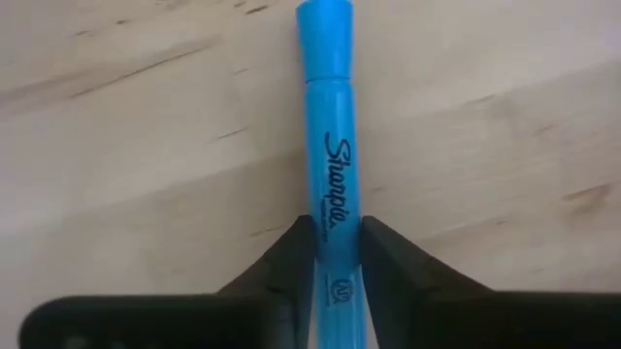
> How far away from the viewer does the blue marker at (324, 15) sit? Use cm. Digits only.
9.5
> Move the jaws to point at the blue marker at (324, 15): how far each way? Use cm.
left: 0.6, then up: 6.8
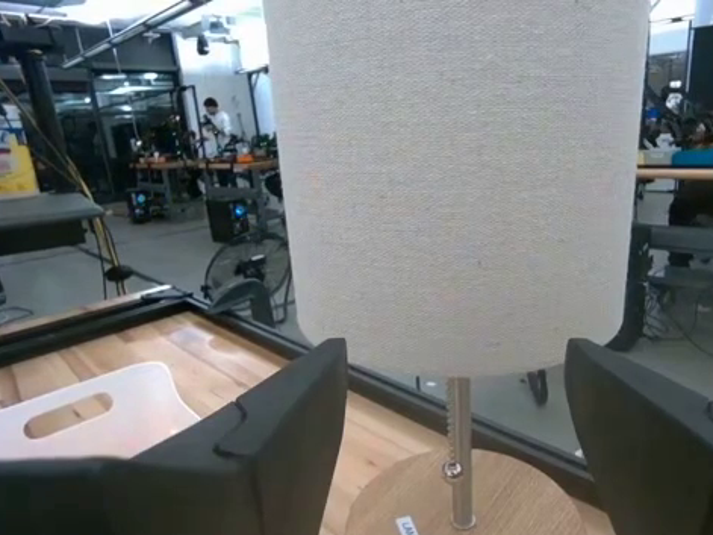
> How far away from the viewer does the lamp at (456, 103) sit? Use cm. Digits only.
17.1
